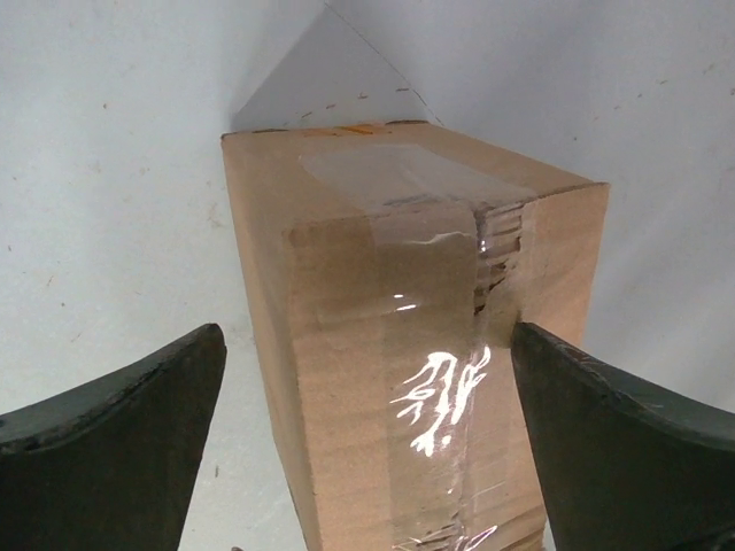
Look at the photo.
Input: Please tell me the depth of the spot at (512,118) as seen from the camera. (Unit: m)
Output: Somewhere near 0.252 m.
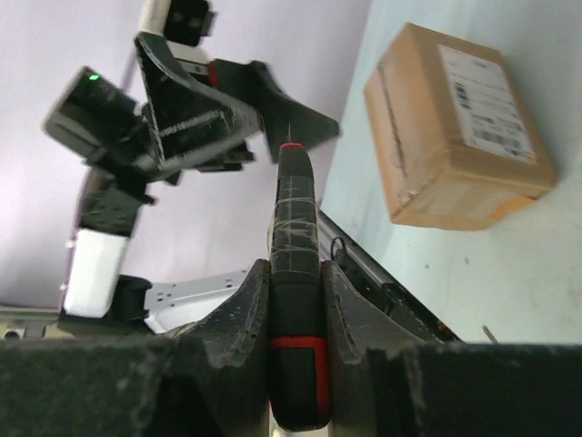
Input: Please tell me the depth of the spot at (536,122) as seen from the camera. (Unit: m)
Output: Somewhere near 0.366 m.
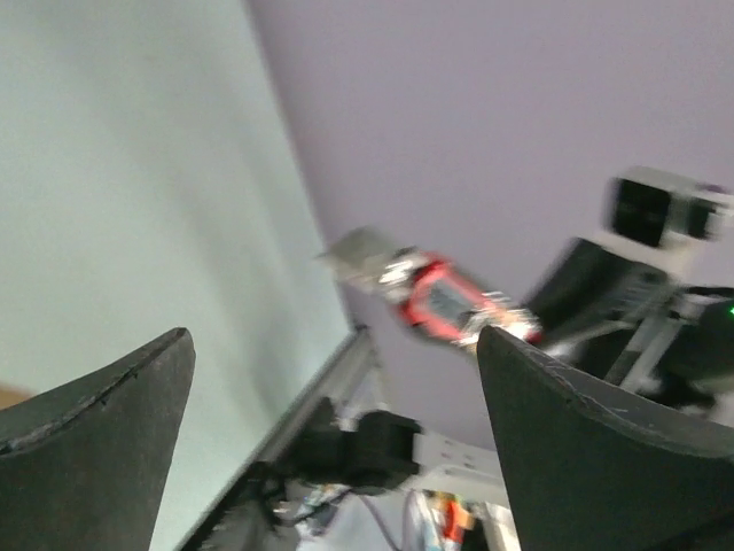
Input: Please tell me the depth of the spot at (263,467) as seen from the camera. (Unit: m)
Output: Somewhere near 0.544 m.
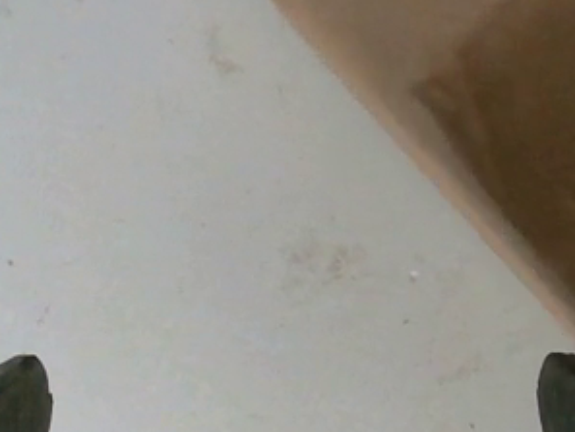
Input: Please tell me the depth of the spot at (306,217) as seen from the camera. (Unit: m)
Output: Somewhere near 0.231 m.
